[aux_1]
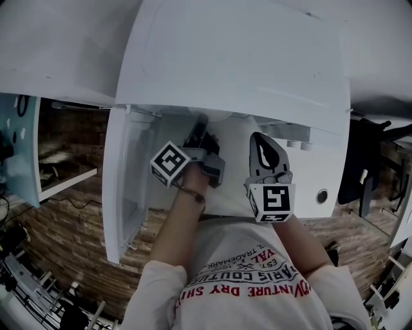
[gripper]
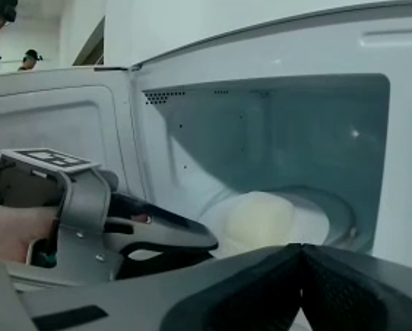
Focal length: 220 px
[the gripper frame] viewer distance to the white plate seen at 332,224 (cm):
23.3
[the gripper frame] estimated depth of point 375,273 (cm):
6.5
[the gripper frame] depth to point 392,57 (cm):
6.1
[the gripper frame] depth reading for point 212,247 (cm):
21.1
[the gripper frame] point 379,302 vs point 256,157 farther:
point 256,157
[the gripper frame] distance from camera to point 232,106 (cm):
39.1
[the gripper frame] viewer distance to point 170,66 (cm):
21.0
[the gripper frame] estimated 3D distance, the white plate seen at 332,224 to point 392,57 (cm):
22.2
